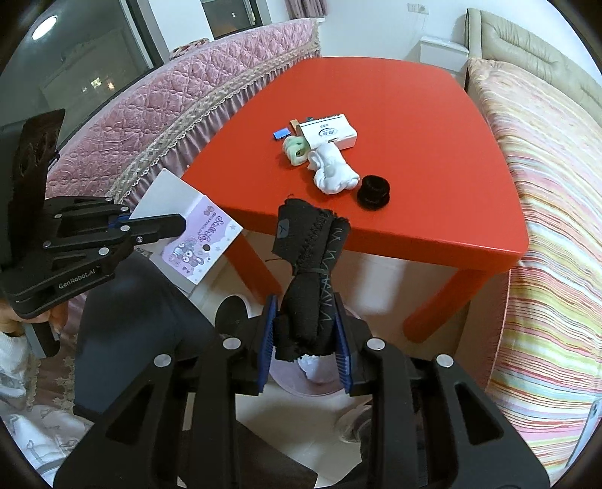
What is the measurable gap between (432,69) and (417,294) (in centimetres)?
73.3

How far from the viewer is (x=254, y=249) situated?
826mm

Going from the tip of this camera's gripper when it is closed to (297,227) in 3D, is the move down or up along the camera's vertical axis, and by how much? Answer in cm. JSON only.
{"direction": "up", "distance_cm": 4.5}

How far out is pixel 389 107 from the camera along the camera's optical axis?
35.9cm

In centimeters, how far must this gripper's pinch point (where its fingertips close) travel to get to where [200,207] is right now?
10.4

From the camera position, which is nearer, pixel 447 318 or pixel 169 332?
pixel 169 332

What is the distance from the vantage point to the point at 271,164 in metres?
0.31

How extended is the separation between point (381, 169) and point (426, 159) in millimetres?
73

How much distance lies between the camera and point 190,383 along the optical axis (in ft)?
0.20

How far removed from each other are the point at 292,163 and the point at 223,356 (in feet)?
0.86

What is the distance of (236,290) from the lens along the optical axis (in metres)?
0.73

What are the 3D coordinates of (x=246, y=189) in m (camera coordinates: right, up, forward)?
(-0.071, 0.071, 0.293)

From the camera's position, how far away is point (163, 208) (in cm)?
14.8

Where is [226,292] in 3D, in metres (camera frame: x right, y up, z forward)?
(-0.248, -0.162, 0.738)

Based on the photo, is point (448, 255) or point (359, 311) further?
point (359, 311)

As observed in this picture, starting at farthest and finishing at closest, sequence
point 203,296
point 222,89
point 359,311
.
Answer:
1. point 203,296
2. point 359,311
3. point 222,89

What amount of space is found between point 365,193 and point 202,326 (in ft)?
1.18

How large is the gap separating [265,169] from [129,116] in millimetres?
301

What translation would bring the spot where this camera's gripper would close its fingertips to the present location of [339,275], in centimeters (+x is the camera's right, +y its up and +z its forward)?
(12.1, -6.2, 58.3)

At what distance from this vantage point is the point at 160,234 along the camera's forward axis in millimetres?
142

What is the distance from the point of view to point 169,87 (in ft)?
1.09

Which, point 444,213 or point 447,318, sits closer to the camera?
point 444,213

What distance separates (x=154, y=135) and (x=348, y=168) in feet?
1.29

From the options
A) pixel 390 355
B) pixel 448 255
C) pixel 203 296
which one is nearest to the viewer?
pixel 390 355

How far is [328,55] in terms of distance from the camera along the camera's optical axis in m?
1.66

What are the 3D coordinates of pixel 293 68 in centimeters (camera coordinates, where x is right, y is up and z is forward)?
(-2.3, 57.1, 59.6)

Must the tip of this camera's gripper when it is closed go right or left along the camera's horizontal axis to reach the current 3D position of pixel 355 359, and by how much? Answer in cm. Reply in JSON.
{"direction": "right", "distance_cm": 1.7}
